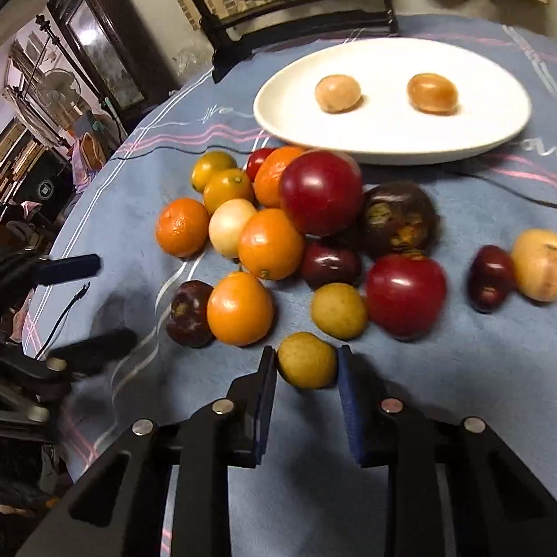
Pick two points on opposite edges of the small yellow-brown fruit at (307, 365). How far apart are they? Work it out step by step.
Physical span ≈ 2.6 cm
Endpoints: (307, 332), (307, 389)
Span in pixels = 389 − 332 = 57 px
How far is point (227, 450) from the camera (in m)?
0.064
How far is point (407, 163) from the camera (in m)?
0.151
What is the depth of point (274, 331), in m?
0.150
